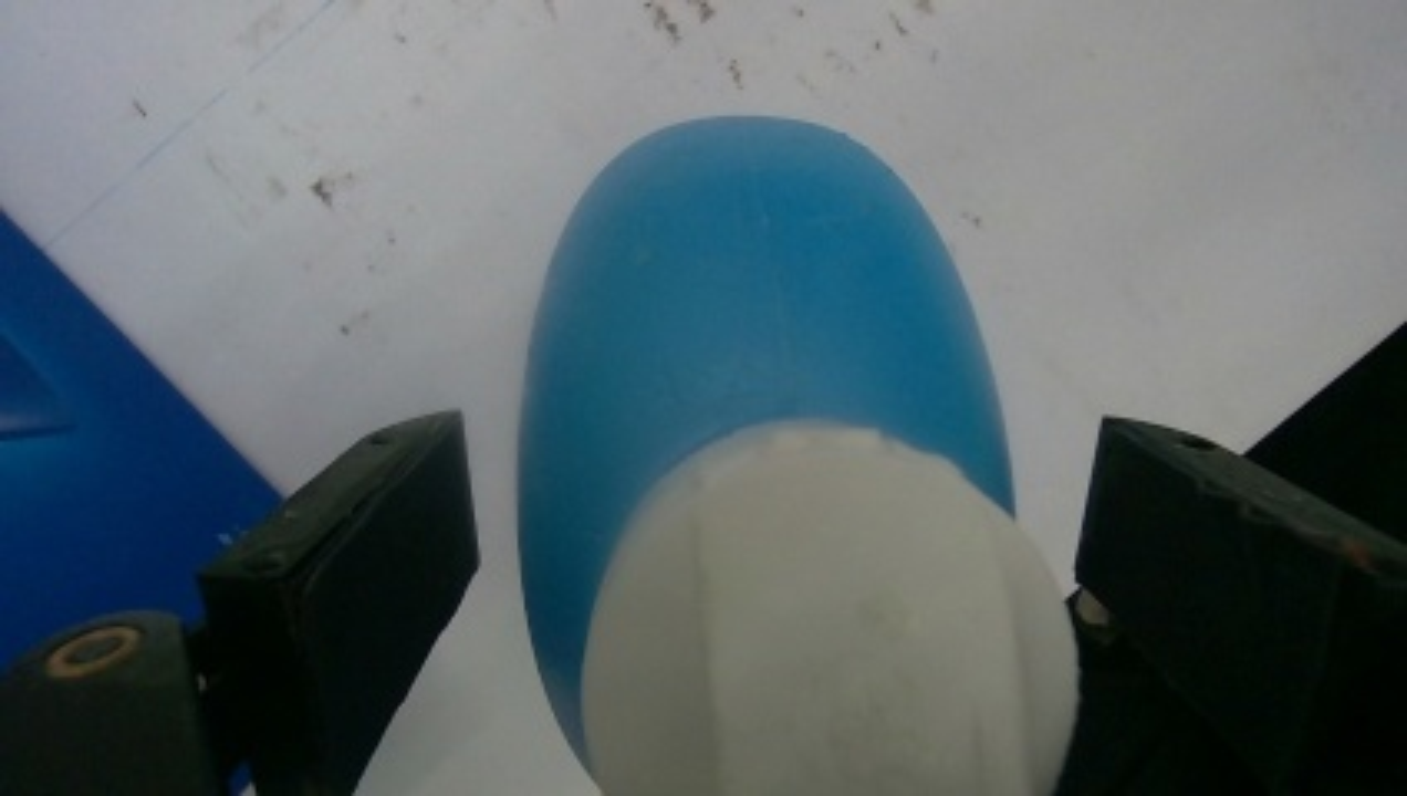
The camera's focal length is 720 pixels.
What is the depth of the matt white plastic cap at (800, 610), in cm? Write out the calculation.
Physical size ≈ 2.6 cm
Edges: (595, 610), (1063, 610)
Size in pixels = 1063 − 595 = 468 px
Depth = focal length × physical size ÷ size in pixels = 720 × 2.6 ÷ 468 = 4.0 cm
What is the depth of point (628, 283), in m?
0.070
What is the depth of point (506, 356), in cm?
22.8
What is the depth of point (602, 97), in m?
0.222
